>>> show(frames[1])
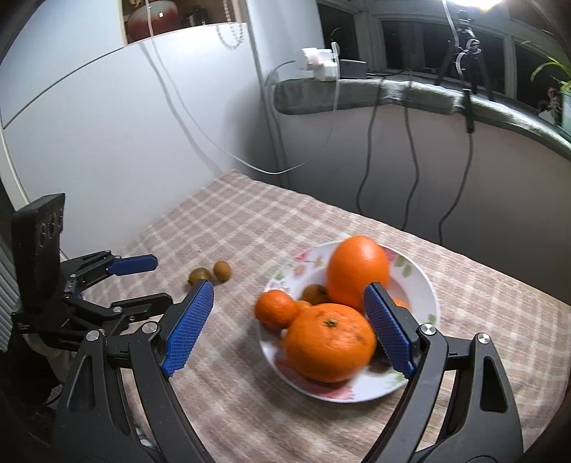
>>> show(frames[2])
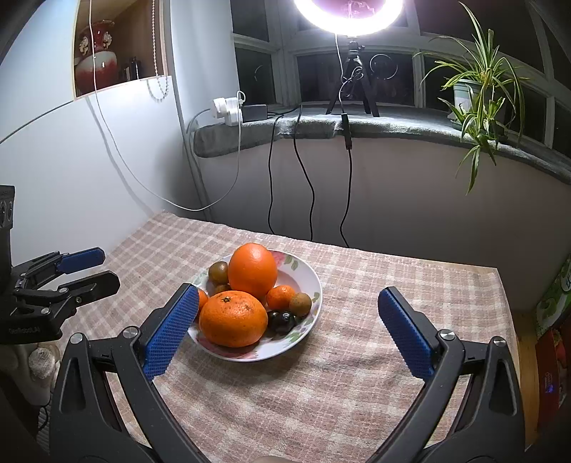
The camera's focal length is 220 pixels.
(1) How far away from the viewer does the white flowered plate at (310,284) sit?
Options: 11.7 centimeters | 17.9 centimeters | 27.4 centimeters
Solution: 27.4 centimeters
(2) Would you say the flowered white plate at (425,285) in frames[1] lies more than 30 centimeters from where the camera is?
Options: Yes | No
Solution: No
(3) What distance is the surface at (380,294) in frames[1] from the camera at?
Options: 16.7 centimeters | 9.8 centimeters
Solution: 9.8 centimeters
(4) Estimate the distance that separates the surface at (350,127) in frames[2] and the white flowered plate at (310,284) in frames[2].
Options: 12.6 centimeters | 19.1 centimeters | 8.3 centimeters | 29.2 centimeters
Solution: 29.2 centimeters
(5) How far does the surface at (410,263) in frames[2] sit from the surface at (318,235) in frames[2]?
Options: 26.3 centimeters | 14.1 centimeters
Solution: 26.3 centimeters
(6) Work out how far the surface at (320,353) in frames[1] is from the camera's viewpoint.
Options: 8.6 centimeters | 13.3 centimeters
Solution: 13.3 centimeters
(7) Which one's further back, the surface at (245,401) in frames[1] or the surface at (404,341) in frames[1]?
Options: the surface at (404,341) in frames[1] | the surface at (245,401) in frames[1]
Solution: the surface at (245,401) in frames[1]
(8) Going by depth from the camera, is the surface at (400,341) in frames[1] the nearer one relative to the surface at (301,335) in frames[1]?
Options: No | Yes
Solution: Yes
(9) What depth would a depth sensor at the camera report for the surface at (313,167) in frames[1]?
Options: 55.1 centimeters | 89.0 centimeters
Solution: 55.1 centimeters
